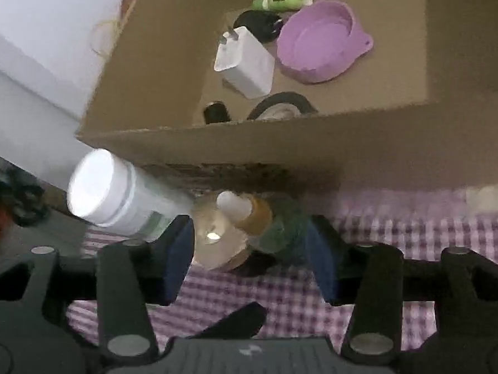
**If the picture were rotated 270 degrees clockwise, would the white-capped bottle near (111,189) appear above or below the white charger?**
below

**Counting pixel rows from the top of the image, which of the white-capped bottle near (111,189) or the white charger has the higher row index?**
the white-capped bottle

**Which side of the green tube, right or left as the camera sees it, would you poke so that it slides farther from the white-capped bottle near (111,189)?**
left

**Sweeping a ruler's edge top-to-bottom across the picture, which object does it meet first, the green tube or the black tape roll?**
the green tube

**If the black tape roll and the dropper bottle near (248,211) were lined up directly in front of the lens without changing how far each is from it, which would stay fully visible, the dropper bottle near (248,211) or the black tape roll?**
the dropper bottle

